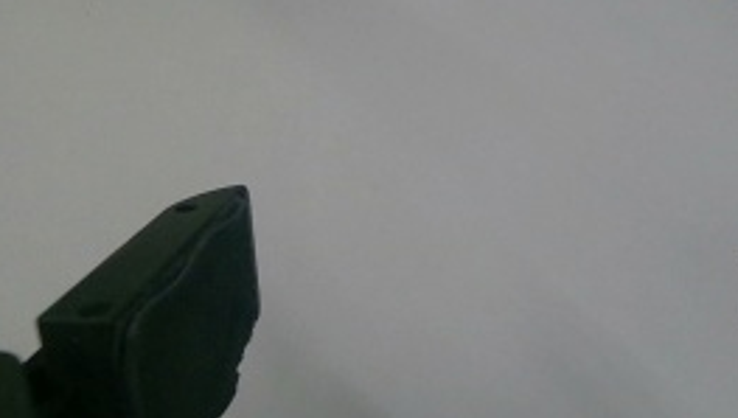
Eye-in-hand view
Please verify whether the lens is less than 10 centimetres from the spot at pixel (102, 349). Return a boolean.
True
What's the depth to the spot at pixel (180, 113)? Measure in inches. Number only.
7.8
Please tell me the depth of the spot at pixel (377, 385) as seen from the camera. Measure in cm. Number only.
14.6
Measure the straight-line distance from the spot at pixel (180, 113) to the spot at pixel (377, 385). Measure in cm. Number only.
10.6
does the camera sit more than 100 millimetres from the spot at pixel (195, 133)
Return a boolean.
True
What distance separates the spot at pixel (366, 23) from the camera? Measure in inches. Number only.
9.9
